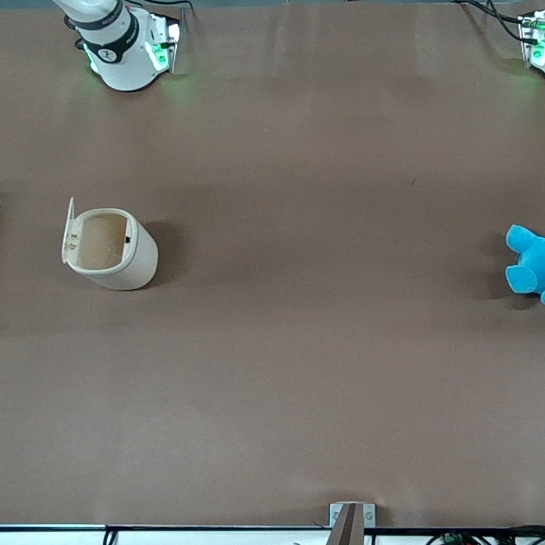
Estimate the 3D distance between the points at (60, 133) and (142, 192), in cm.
25.9
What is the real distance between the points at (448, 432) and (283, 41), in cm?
97.3
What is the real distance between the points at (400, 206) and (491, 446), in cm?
51.2
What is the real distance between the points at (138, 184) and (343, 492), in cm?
77.6
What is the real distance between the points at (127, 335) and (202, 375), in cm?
17.9
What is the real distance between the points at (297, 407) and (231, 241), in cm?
37.2
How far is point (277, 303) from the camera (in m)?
1.105
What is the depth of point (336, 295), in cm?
110.4
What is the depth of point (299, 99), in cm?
127.0
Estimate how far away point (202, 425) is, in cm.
102.4
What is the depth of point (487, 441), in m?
1.002
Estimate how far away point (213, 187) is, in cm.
120.2
